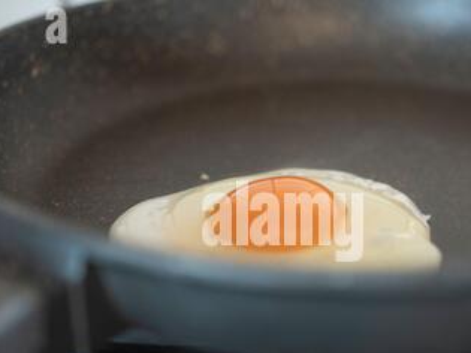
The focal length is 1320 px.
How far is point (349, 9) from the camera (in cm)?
51.1
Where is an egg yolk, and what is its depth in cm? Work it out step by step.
Location: (289, 222)
Edge pixels: (214, 208), (343, 216)
Size in pixels = √((343 - 214)² + (216 - 208)²) = 129 px
Actual size ≈ 4.0 cm
Depth = focal length · actual size / size in pixels = 1320 · 4.0 / 129 = 40.9 cm
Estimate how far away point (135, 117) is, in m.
0.487
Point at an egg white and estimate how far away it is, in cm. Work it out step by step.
Location: (380, 225)
Edge pixels: (117, 222), (428, 231)
Size in pixels = √((428 - 117)² + (231 - 222)²) = 311 px
Actual size ≈ 9.9 cm
Depth = focal length · actual size / size in pixels = 1320 · 9.9 / 311 = 42.0 cm
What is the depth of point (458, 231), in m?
0.434
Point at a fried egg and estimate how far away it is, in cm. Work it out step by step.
Location: (287, 225)
Edge pixels: (120, 219), (428, 228)
Size in pixels = √((428 - 120)² + (228 - 219)²) = 308 px
Actual size ≈ 9.7 cm
Depth = focal length · actual size / size in pixels = 1320 · 9.7 / 308 = 41.6 cm
